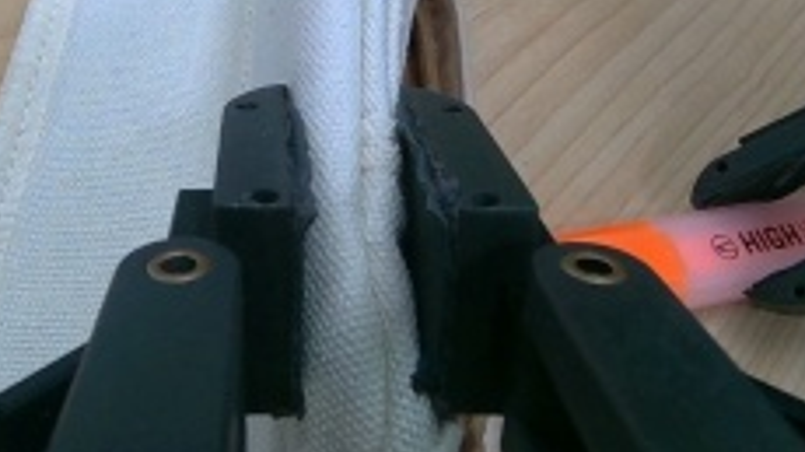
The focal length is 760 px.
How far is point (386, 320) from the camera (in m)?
0.09
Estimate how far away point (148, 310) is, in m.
0.07
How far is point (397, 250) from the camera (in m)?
0.10
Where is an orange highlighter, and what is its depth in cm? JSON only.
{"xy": [719, 247], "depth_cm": 19.5}
